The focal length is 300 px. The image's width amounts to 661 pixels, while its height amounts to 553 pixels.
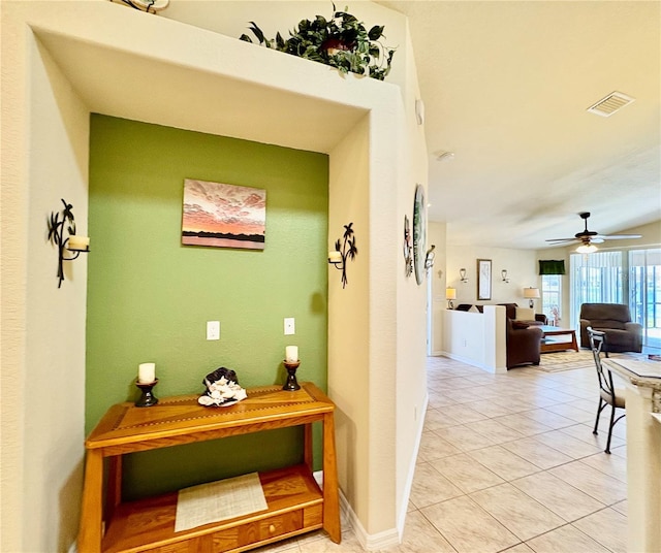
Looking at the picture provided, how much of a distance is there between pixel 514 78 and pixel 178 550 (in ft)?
12.5

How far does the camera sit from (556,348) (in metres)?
6.68

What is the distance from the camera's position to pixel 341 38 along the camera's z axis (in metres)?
1.53

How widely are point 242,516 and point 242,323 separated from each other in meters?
1.02

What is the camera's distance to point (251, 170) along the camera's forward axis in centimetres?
201

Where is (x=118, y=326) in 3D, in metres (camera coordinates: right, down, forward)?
(-1.19, 0.28, 1.71)

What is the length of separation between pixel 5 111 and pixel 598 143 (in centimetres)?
519

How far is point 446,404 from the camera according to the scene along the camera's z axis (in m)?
3.68

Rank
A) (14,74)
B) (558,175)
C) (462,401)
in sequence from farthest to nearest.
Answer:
(558,175) → (462,401) → (14,74)

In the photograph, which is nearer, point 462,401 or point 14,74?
point 14,74

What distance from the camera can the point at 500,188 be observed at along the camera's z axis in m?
4.79

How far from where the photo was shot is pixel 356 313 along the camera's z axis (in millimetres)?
1769

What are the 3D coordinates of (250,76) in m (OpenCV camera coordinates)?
(-0.36, -0.91, 1.39)

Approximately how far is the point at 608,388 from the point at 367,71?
3262mm

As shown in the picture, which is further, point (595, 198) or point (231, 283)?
point (595, 198)

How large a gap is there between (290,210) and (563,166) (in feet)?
13.8

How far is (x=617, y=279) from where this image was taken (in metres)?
7.87

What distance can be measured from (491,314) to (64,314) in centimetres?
529

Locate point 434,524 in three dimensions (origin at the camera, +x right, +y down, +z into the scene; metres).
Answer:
(0.62, 1.47, 1.81)

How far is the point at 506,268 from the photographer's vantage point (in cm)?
917

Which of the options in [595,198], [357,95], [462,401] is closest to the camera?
[357,95]

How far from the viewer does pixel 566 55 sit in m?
2.27
